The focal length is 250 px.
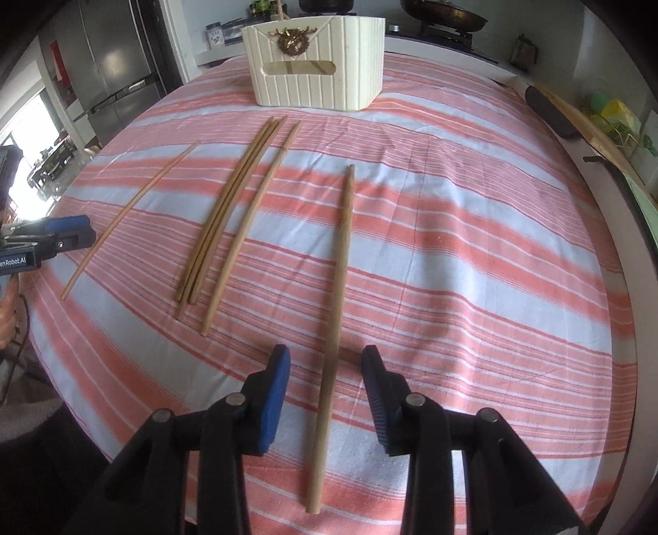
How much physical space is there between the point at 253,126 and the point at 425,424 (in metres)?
0.30

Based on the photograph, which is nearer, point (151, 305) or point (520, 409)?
point (520, 409)

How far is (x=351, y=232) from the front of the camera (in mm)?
160

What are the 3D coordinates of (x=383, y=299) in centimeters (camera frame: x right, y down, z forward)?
(3.2, 0.8, 13.7)

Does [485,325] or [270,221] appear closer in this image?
[485,325]

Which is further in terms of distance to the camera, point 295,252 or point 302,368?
point 295,252

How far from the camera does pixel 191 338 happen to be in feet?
0.42

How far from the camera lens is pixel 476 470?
0.05 metres

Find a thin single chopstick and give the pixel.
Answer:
[122, 213]

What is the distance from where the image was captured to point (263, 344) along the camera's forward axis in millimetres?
128

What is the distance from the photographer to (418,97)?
0.26 metres

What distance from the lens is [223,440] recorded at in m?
0.06

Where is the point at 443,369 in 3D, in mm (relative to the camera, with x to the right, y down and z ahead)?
(60, 43, 112)

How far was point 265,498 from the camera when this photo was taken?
0.09m

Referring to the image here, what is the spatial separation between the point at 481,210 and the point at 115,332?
28.6 centimetres

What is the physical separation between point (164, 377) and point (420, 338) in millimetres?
144

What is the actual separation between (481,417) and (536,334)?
0.331ft

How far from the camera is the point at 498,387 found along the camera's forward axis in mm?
107
